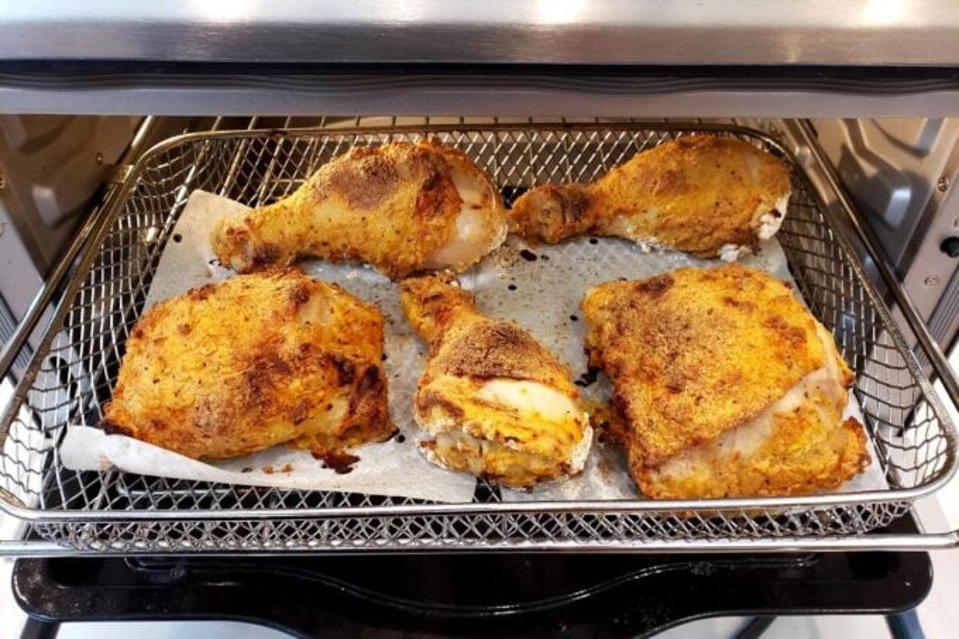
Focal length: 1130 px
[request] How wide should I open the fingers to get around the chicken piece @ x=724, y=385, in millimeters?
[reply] 89 millimeters
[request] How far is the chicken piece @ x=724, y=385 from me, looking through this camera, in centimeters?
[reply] 39.7 centimeters
